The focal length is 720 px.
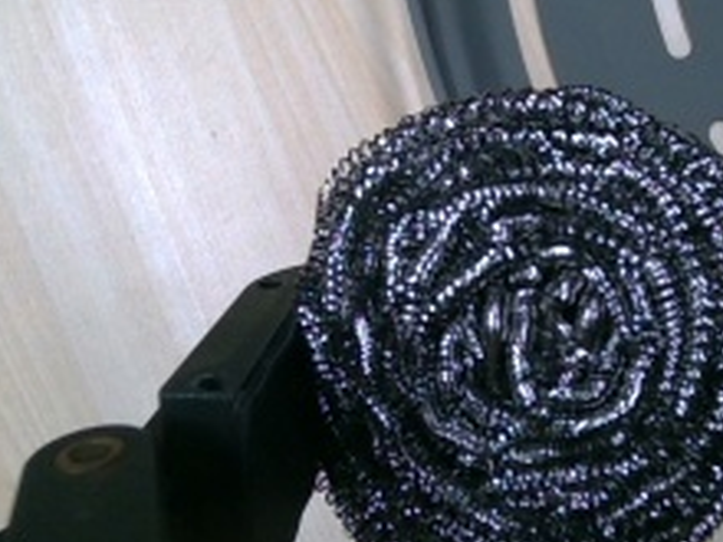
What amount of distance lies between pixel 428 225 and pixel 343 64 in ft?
0.47

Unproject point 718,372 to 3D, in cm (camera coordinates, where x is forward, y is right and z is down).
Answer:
(7.4, 3.9, 1.1)

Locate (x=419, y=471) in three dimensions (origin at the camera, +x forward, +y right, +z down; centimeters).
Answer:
(8.0, 0.7, 2.2)

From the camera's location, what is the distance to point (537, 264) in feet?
0.25

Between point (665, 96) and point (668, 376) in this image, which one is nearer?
point (668, 376)

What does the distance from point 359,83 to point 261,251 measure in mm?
57

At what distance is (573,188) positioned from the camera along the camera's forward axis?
0.07 metres

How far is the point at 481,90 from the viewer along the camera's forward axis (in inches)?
7.89

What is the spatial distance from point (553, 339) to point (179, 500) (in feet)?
0.14

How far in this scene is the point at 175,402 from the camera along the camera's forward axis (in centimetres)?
7.1

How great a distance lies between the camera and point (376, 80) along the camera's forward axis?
20.8cm

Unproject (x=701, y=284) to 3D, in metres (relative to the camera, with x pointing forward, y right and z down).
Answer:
(0.073, 0.037, 0.001)

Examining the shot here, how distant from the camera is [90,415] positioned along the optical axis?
22.6 cm

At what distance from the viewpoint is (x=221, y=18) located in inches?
8.43

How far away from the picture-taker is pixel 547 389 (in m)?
0.08

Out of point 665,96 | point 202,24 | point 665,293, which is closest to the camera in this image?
point 665,293

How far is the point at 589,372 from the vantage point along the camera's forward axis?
0.07m

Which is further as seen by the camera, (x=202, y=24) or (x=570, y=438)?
(x=202, y=24)

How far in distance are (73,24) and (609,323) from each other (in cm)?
19.9

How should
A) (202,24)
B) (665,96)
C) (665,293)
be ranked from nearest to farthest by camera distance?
(665,293) < (665,96) < (202,24)

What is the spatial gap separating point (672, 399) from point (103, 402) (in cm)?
18.7

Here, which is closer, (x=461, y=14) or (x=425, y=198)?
(x=425, y=198)
